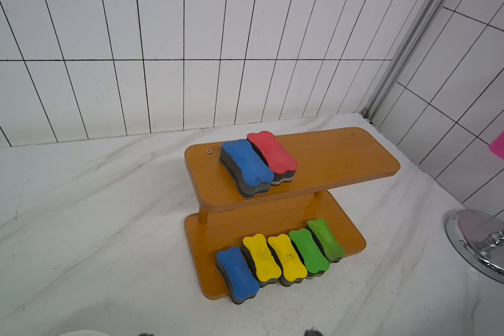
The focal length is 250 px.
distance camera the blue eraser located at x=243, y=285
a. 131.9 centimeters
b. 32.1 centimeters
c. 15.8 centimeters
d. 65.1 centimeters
b

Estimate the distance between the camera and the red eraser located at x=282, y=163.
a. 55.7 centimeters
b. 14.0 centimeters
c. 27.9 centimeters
c

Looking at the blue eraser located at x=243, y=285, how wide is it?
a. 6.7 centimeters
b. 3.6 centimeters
b

